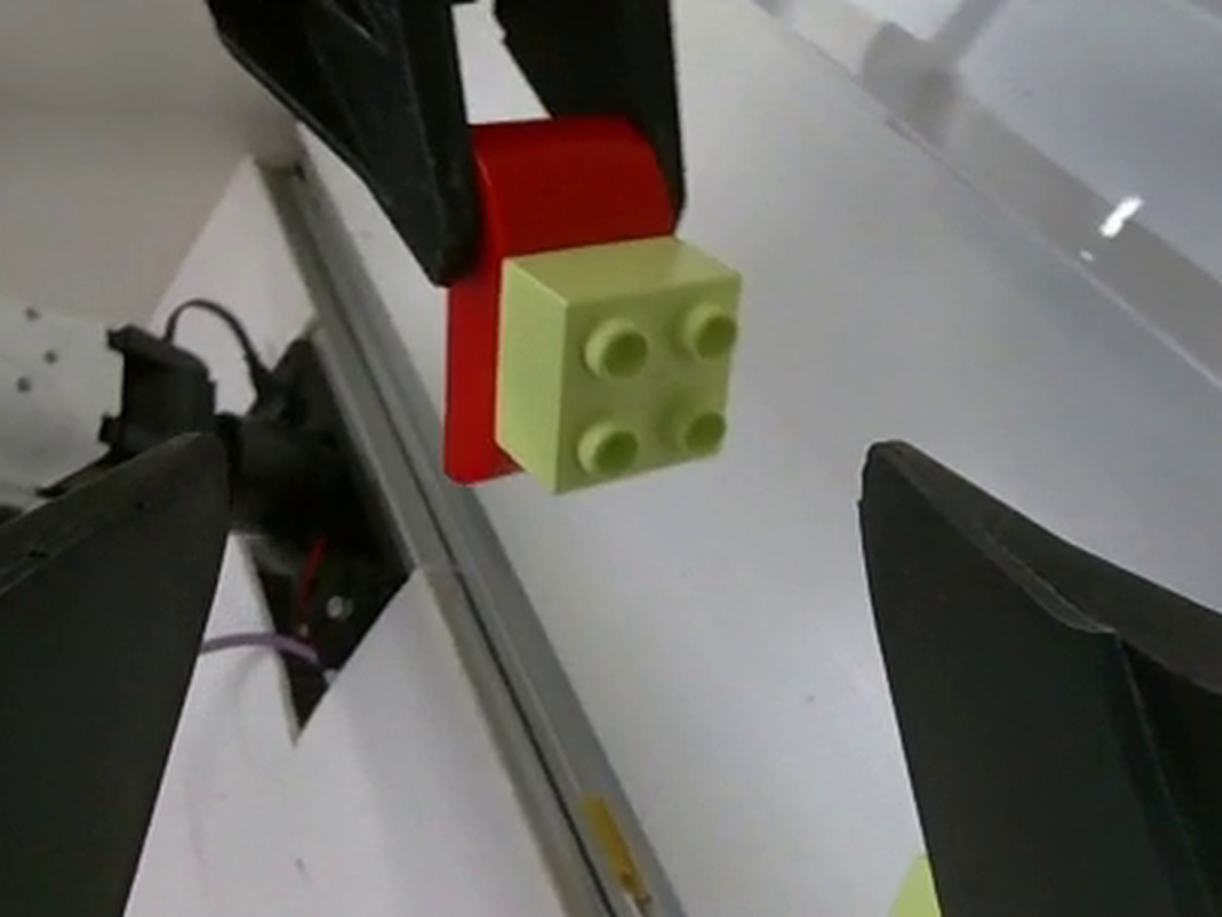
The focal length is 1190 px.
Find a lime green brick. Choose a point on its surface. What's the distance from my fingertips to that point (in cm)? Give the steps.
Where the fingertips would meet: pixel (539, 462), depth: about 14.9 cm
Lime green brick: pixel (615, 334), depth: about 16.6 cm
Forward = object depth - fingertip depth = 16.6 - 14.9 = 1.7 cm
Right of the fingertips: about 1.0 cm
Down from the fingertips: about -1.6 cm
Distance = sqrt(forward^2 + right^2 + down^2) = sqrt(1.7^2 + 1.0^2 + (-1.6)^2) = 2.5 cm
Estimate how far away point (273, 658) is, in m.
0.64
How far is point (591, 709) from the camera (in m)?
0.46
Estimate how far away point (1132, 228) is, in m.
0.35
